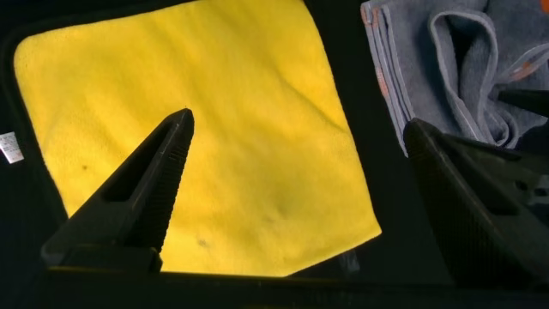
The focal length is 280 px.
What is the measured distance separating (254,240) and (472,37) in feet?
1.041

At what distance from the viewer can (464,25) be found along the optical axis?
0.957 ft

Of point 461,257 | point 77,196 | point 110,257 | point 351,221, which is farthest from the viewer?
point 351,221

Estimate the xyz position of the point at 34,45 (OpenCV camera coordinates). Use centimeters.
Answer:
(-19.5, -8.9, 22.9)

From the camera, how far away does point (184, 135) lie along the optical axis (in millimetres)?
113

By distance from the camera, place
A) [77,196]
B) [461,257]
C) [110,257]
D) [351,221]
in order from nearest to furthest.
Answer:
1. [110,257]
2. [461,257]
3. [77,196]
4. [351,221]

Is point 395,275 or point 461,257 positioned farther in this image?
point 395,275

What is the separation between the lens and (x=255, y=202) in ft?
0.874

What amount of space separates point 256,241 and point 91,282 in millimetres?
225

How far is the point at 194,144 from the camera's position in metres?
0.256

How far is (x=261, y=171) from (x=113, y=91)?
5.86 inches

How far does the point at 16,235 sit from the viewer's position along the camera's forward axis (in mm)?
228

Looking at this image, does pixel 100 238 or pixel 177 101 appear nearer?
pixel 100 238

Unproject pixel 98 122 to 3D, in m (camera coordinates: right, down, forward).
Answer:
(-0.147, -0.027, 0.237)

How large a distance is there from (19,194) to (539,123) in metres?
0.534

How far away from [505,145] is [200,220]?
13.75 inches

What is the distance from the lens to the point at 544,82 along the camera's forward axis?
12.45 inches

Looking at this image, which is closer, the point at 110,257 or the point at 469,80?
the point at 110,257

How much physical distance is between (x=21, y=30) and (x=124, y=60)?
0.273 feet

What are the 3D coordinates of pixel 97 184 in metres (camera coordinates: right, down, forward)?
(-0.150, 0.027, 0.240)

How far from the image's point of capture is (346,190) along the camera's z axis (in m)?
0.283

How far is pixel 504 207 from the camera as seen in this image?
8.0 cm

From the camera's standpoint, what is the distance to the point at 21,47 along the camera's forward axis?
22.8 centimetres
